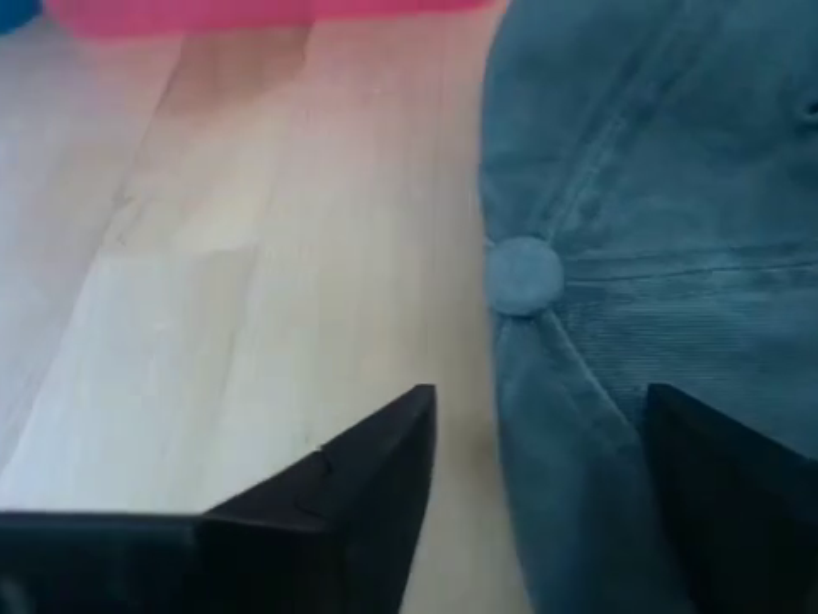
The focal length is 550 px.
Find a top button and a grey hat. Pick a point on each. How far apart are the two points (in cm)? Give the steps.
Top button: pixel (525, 275), depth: about 11.7 cm
Grey hat: pixel (752, 179), depth: about 12.5 cm
Gap across the image: about 5.7 cm
Depth gap = 12.5 - 11.7 = 0.8 cm
Total distance = sqrt(gap across the image^2 + depth gap^2) = sqrt(5.7^2 + 0.8^2) = 5.8 cm
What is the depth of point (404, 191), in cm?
13.1
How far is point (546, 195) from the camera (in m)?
0.128
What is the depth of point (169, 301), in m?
0.123
